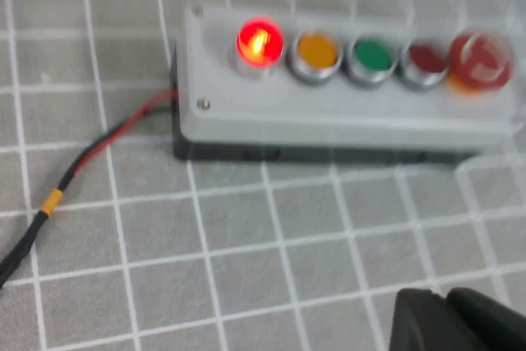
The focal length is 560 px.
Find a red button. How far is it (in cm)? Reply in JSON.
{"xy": [481, 57], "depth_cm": 32.3}
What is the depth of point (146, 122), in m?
0.356
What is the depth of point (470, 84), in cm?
32.5
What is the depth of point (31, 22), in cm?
36.4
